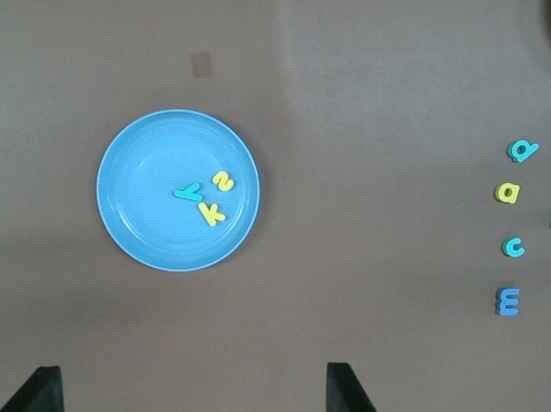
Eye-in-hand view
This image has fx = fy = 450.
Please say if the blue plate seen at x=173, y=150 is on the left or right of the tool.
left

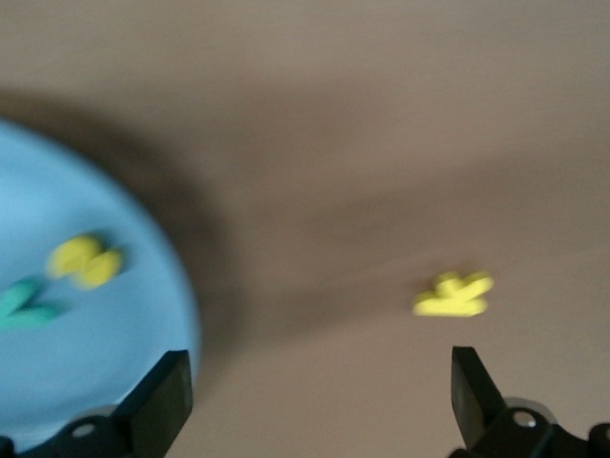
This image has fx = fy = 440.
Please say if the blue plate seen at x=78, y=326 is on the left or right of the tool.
left

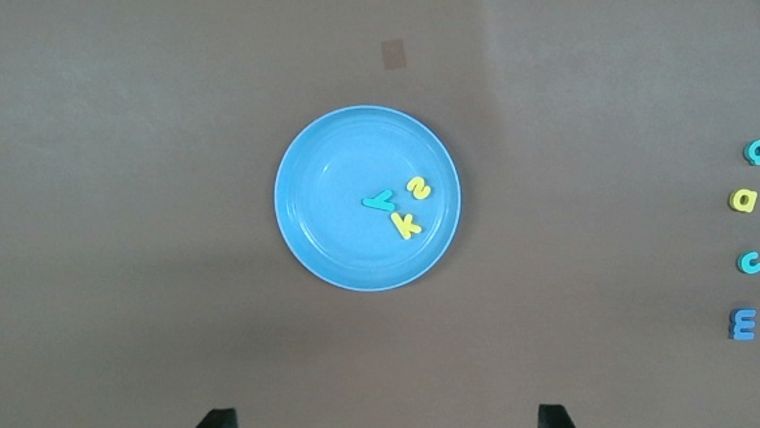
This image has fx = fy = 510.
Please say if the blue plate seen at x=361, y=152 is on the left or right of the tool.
left

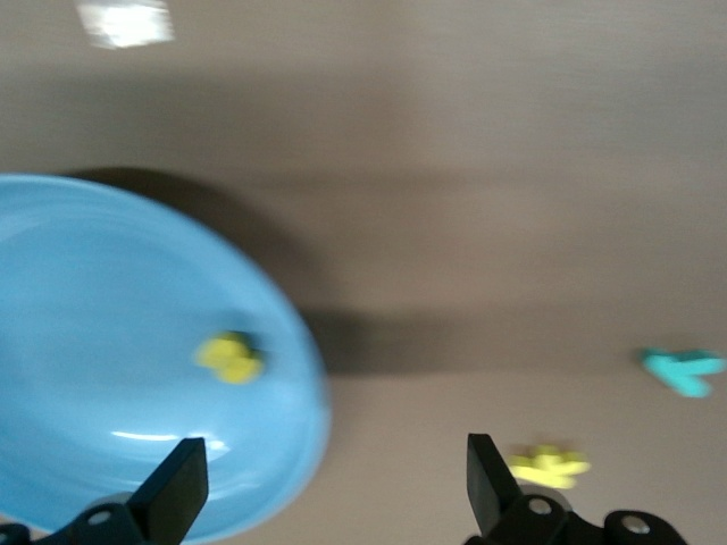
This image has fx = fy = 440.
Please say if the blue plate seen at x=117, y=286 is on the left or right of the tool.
left

